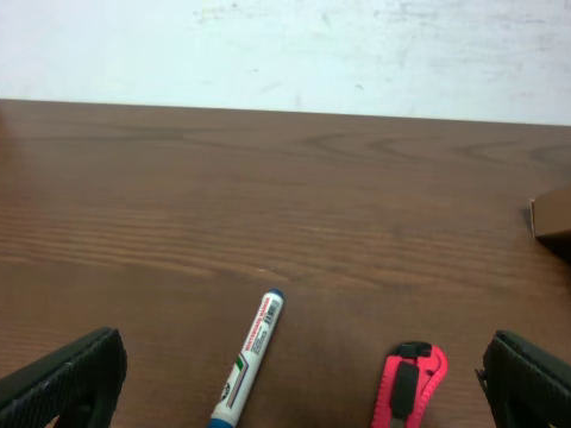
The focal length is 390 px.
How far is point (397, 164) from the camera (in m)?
0.471
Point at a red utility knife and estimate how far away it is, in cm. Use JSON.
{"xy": [414, 364], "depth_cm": 24.2}
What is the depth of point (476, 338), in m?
0.273
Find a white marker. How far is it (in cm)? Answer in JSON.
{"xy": [248, 362], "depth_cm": 23.9}
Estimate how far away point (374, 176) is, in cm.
44.7
